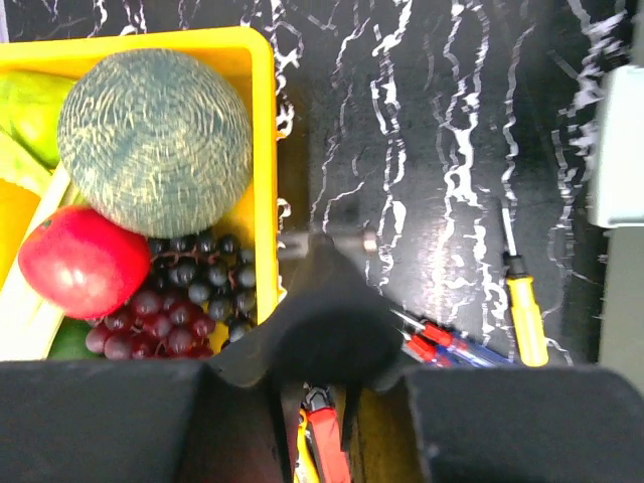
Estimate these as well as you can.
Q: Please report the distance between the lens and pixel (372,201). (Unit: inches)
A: Depth: 13.2 in.
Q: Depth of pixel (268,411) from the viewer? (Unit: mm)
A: Maybe 74 mm.
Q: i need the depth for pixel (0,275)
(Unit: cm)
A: Roughly 30.8 cm.
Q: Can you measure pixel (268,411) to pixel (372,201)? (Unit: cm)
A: They're about 27.6 cm apart.
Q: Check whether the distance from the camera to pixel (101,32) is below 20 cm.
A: No
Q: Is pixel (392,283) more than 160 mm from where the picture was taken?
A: Yes
